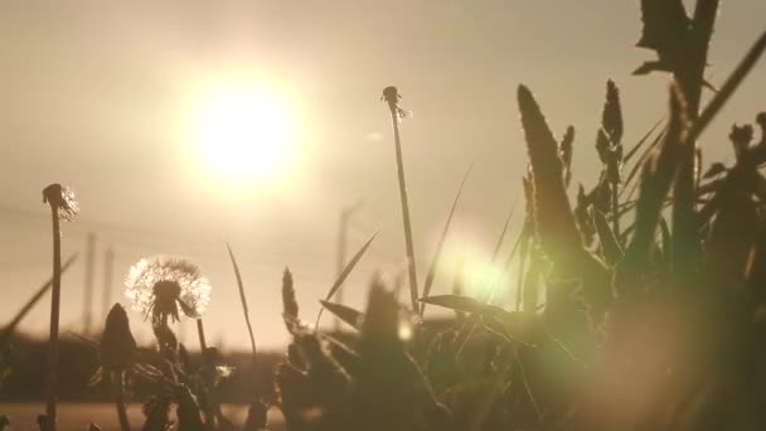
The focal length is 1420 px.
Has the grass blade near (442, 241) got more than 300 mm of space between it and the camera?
yes

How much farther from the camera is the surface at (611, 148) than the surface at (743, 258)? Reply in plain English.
119 mm.

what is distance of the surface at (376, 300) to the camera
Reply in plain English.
Looks like 418 mm.

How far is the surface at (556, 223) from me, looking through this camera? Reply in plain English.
Its depth is about 476 mm.

